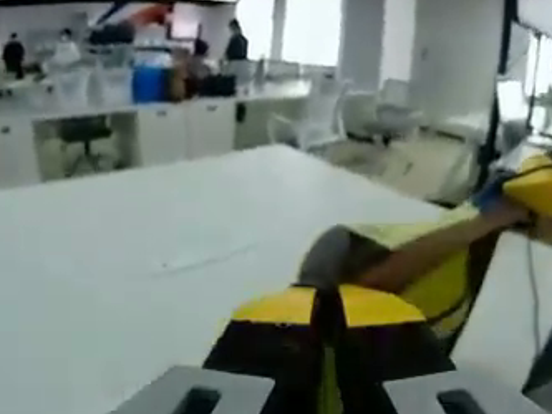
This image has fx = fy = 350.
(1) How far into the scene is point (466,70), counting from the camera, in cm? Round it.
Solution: about 426 centimeters
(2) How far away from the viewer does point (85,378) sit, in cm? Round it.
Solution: about 40 centimeters
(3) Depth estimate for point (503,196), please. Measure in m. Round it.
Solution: about 0.20 meters
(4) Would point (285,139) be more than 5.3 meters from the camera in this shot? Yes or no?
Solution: no
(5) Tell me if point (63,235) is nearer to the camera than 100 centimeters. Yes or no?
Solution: yes
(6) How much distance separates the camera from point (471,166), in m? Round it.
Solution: about 2.29 meters
